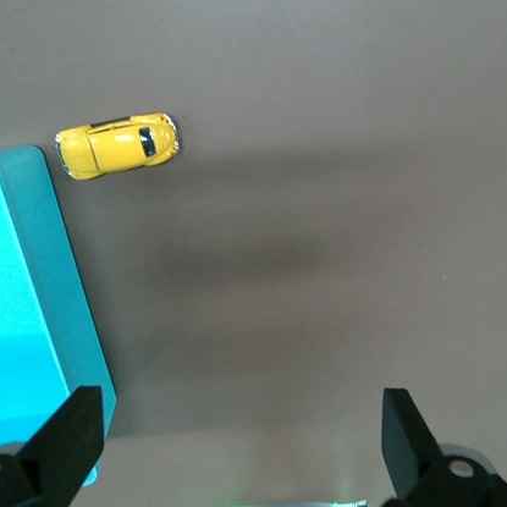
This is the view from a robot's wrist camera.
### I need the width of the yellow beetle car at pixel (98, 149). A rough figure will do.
45 millimeters.

